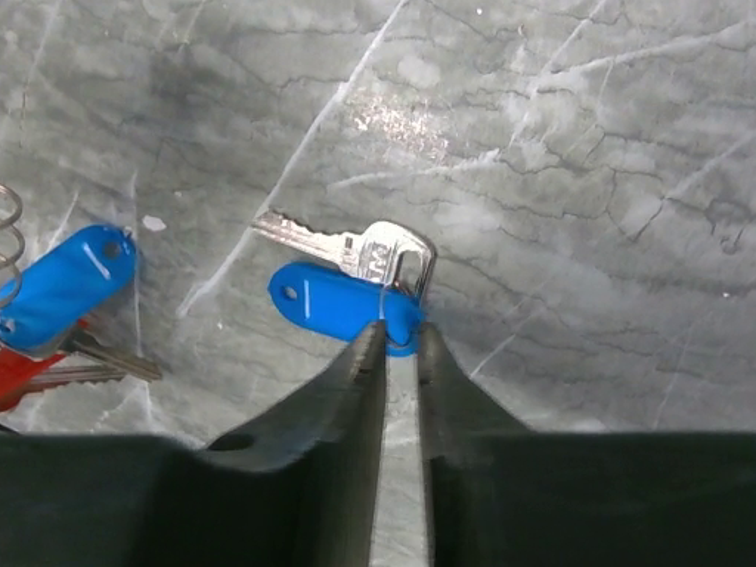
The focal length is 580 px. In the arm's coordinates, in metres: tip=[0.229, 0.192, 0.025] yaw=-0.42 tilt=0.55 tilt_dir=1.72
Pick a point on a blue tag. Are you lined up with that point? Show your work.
Blue tag: pixel (331, 303)
Going straight down, the gripper lands at: (413, 315)
Offset right in the image: about -0.025 m
Offset up in the image: about 0.000 m
Image right, in the arm's axes = (cos(yaw), sin(yaw)) = (cos(-0.42), sin(-0.42)) = (0.913, -0.408)
Image up, in the arm's axes = (-sin(yaw), cos(yaw)) = (0.408, 0.913)
Move = offset right * image right + offset up * image up = -0.025 * (0.913, -0.408) + 0.000 * (0.408, 0.913) = (-0.023, 0.010) m
Target = tip + move = (0.229, 0.192) + (-0.023, 0.010) = (0.206, 0.202) m
Length of the move = sqrt((-0.023)^2 + 0.010^2) = 0.025 m
Lined up (within 0.02 m)? 0.025 >= 0.02, so no
